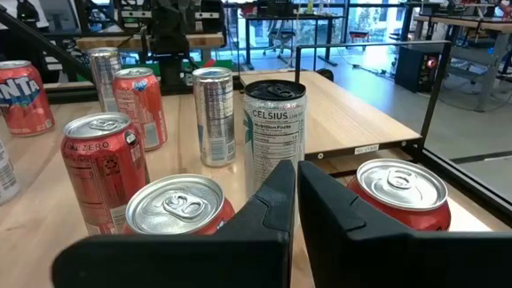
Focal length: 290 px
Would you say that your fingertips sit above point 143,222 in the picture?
yes
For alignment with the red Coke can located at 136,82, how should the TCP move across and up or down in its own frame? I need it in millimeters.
left by 208 mm and down by 31 mm
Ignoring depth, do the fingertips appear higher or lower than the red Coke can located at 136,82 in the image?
lower
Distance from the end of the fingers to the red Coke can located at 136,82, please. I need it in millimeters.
roughly 376 mm
